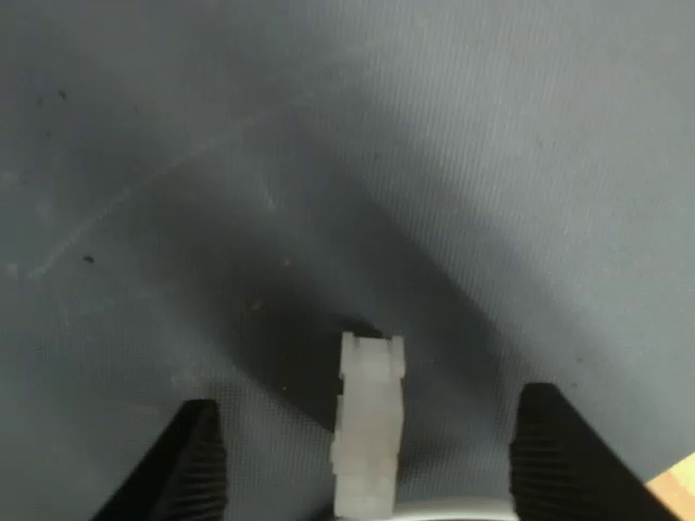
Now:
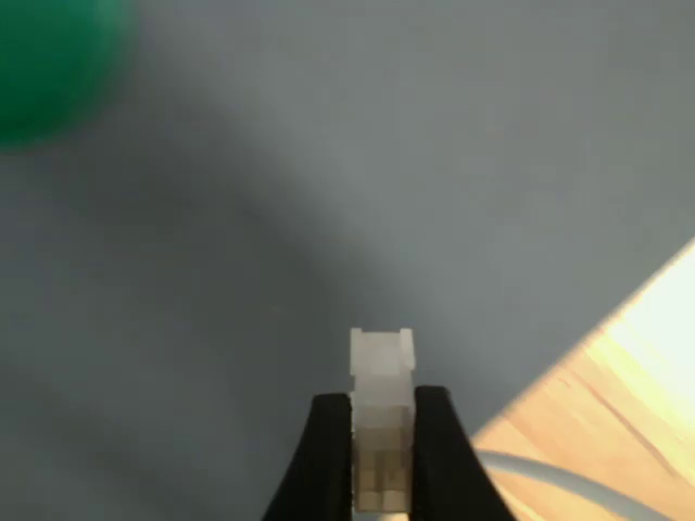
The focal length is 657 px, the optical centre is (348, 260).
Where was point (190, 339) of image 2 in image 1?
[22, 425]
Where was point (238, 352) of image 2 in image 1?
[95, 448]
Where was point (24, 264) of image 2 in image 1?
out of view
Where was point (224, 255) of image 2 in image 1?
[63, 306]
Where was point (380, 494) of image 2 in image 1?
moved
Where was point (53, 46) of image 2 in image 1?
out of view
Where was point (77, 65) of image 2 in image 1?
out of view
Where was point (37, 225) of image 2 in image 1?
out of view
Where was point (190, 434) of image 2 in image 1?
out of view
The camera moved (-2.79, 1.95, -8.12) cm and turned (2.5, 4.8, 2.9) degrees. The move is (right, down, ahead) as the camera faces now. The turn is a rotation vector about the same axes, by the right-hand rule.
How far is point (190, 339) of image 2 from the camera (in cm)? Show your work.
Same point in image 1: (22, 425)
Lens distortion: small
With the camera's turn undone = (22, 425) rotated by (-2.5, -4.8, -2.9) degrees = (-44, 483)
Parallax in x = -44 − 190 = -234 px
Pixels from centre = -44 − 348 = -392 px
Depth = (focal length × move right − pixels from centre × move ahead) / parallax = (657 × (-2.79) − (-392) × (-8.12)) / (-234) = (-1833.03 − 3183.04) / (-234) = -5016.07 / (-234) = 21.4 cm
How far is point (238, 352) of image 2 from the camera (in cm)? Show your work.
Same point in image 1: (95, 448)
Lens distortion: small
With the camera's turn undone = (95, 448) rotated by (-2.5, -4.8, -2.9) degrees = (37, 502)
Parallax in x = 37 − 238 = -201 px
Pixels from centre = 37 − 348 = -311 px
Depth = (focal length × move right − pixels from centre × move ahead) / parallax = (657 × (-2.79) − (-311) × (-8.12)) / (-201) = (-1833.03 − 2525.32) / (-201) = -4358.35 / (-201) = 21.7 cm
